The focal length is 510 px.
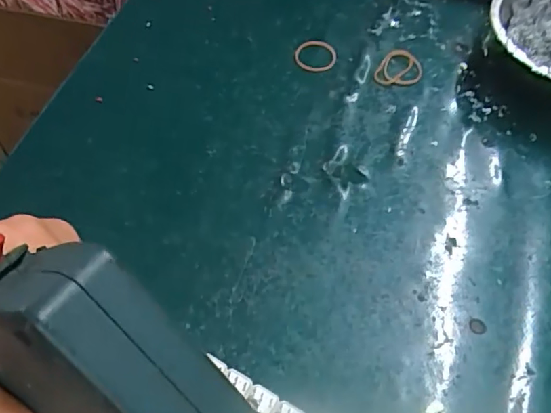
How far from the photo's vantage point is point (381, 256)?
294mm

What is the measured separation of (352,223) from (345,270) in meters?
0.03

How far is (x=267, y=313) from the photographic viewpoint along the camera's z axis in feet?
0.90

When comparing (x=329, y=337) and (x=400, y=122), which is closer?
(x=329, y=337)

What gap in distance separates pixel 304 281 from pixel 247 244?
0.04 meters

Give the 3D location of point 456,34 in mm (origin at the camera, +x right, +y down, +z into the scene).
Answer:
(138, -131, 397)

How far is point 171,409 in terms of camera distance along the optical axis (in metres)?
0.12

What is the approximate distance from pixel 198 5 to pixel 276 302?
26.2cm

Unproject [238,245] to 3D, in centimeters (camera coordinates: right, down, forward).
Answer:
(-2.2, 2.3, 29.7)

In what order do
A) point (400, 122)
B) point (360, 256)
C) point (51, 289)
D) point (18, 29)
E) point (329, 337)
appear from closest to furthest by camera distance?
point (51, 289) → point (329, 337) → point (360, 256) → point (400, 122) → point (18, 29)

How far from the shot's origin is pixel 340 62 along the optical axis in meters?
0.38

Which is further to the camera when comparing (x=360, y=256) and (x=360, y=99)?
(x=360, y=99)

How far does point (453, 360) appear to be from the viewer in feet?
0.85

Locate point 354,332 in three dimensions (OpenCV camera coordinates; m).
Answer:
(0.041, 0.066, 0.269)

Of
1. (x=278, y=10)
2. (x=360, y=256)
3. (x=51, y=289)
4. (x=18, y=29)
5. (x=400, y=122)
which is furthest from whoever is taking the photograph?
(x=18, y=29)

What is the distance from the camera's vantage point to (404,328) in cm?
27.1

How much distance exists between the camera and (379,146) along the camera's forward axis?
337 millimetres

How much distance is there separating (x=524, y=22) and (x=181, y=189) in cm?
27.7

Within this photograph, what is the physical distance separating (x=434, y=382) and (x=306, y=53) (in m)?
0.24

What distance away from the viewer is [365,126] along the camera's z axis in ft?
1.13

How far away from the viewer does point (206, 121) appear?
13.83 inches

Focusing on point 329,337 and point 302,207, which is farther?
point 302,207

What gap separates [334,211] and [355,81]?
11.0 centimetres
